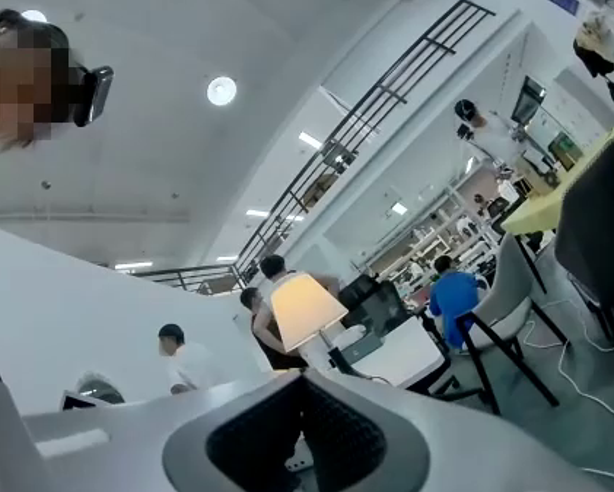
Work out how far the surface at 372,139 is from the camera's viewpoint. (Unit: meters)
3.142 m
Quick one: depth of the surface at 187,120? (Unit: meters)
3.745 m
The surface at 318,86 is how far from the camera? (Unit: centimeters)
394.8 cm
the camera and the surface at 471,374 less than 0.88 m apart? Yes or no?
No
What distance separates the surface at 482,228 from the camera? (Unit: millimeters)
2464 mm
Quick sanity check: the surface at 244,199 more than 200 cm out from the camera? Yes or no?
Yes
